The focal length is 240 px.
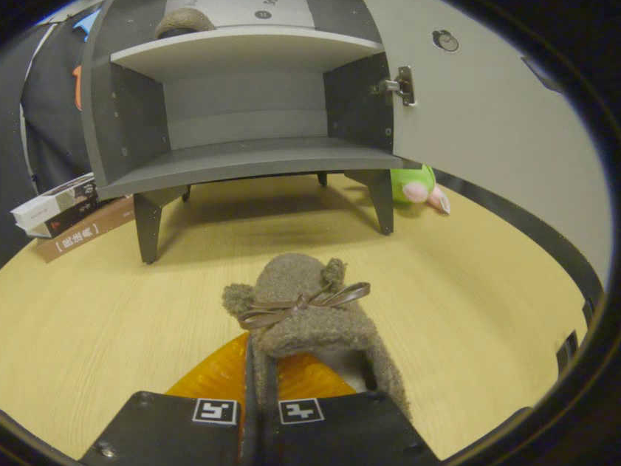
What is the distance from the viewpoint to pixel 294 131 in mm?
449

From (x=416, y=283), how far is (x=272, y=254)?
17.9cm

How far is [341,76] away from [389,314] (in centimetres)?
42.3

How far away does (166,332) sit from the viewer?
0.165 metres

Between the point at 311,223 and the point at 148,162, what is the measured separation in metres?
0.262

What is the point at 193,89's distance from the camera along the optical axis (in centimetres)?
34.3

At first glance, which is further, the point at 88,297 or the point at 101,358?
the point at 88,297

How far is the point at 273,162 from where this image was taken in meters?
0.214

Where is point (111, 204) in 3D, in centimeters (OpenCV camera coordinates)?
(-38.5, -7.5, 35.6)

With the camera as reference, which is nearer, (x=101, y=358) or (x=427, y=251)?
(x=101, y=358)

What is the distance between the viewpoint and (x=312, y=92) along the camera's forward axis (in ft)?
1.370

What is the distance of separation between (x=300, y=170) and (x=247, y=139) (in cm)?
27.0

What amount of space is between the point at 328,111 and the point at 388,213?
0.911 feet

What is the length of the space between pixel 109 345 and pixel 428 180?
0.528 meters

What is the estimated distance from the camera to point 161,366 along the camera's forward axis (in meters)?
0.133

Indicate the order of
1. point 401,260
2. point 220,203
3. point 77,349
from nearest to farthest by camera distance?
1. point 77,349
2. point 401,260
3. point 220,203

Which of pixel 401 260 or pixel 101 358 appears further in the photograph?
pixel 401 260

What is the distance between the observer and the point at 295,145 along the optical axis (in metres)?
0.316

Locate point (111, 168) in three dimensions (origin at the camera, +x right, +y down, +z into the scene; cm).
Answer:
(-19.4, -8.1, 17.5)

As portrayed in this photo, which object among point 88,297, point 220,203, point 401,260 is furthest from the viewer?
point 220,203

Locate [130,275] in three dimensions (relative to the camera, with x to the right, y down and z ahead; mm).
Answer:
(-212, 57, 226)

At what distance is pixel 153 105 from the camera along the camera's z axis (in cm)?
28.7

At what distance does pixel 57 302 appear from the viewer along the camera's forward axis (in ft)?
0.513
